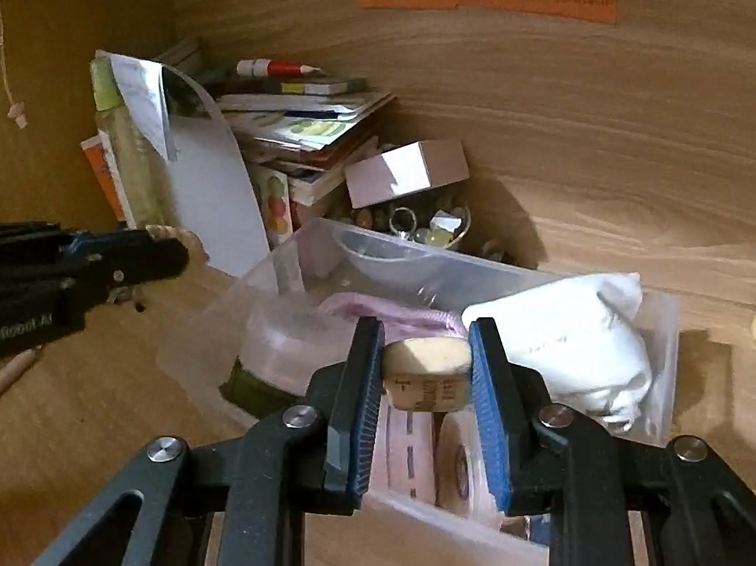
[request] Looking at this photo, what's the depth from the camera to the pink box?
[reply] 12.1 in
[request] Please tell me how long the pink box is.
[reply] 3.8 in
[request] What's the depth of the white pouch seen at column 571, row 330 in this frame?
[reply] 8.8 in
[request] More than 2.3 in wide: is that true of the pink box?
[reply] no
